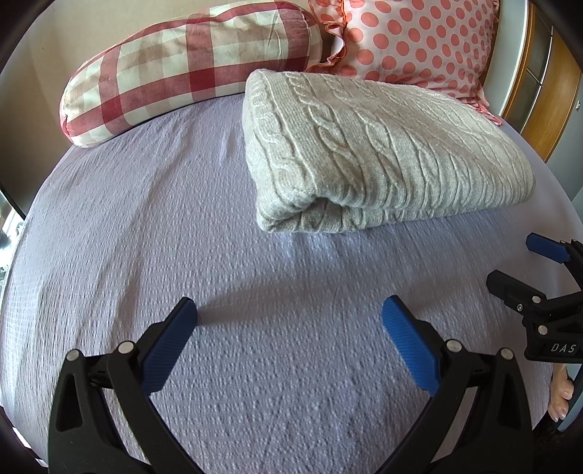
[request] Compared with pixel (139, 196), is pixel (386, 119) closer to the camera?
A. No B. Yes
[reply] B.
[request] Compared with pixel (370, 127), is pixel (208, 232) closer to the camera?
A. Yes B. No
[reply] B.
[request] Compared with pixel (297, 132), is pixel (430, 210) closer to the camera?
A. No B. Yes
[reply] A.
